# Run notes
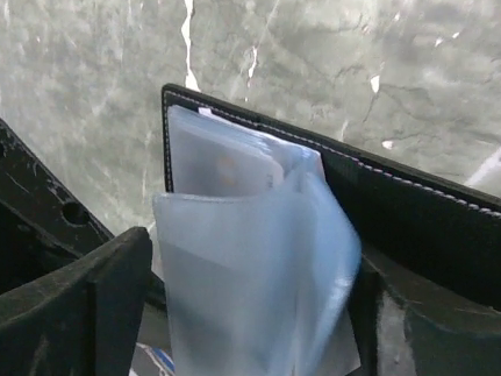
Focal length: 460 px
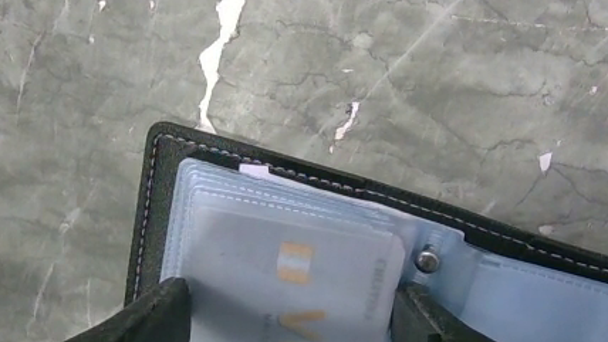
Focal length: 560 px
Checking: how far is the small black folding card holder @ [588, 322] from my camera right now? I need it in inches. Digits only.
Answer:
5.2
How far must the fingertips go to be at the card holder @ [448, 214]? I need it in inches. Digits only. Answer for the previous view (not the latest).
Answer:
2.4
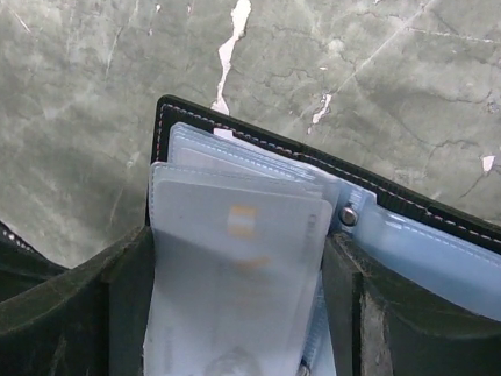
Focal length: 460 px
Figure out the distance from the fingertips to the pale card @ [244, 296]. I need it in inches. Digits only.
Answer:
0.9
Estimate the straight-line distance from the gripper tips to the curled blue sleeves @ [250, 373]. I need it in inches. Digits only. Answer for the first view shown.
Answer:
1.8
